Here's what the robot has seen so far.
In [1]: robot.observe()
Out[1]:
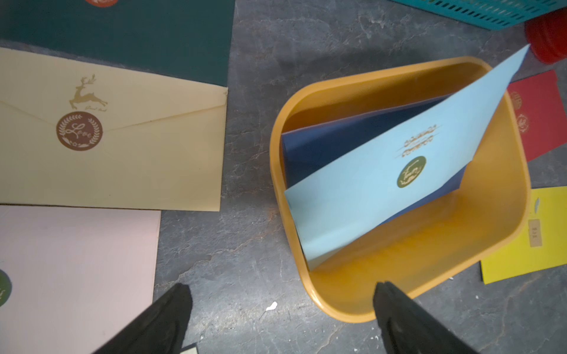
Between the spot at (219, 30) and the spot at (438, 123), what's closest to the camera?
the spot at (438, 123)
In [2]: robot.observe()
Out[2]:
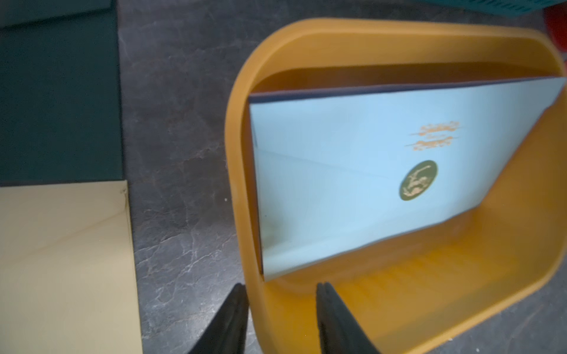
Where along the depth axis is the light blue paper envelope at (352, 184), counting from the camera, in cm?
12.0 centimetres
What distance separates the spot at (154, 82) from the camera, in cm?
12.3 centimetres
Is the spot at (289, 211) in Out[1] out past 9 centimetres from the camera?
yep
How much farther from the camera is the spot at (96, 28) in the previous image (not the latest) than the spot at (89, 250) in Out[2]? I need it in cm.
4.5 centimetres
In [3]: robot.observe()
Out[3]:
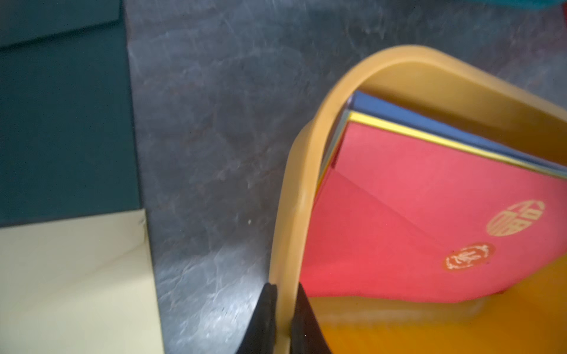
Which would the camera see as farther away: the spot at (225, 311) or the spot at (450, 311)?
the spot at (450, 311)
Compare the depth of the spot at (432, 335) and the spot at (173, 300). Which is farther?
the spot at (432, 335)
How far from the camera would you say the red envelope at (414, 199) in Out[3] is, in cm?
11.1 centimetres
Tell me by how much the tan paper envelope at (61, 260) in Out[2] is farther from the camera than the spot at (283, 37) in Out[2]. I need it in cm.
3.6 centimetres
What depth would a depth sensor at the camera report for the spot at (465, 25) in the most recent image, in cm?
17.9 centimetres
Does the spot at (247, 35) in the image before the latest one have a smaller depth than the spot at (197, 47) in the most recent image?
nope
